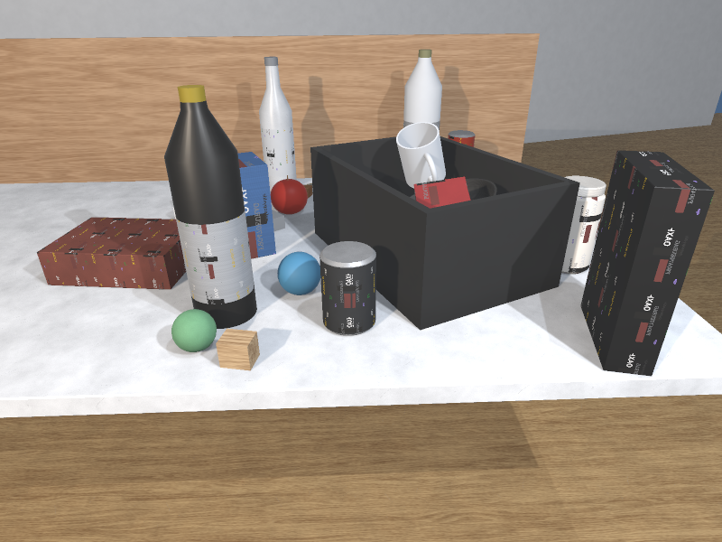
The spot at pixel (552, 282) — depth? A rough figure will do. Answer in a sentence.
The camera is 76 centimetres from the spot at pixel (552, 282).
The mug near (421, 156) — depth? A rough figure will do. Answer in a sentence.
The camera is 84 centimetres from the mug near (421, 156).
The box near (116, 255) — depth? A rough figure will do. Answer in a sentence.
The camera is 76 centimetres from the box near (116, 255).
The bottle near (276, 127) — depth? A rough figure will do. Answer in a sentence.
The camera is 113 centimetres from the bottle near (276, 127).
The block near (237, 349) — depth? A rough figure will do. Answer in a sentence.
The camera is 59 centimetres from the block near (237, 349).
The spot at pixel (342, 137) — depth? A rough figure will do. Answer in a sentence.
The camera is 137 centimetres from the spot at pixel (342, 137).
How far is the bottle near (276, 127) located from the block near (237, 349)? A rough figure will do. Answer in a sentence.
It comes to 69 centimetres.
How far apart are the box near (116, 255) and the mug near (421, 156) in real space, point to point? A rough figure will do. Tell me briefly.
Close to 52 centimetres.
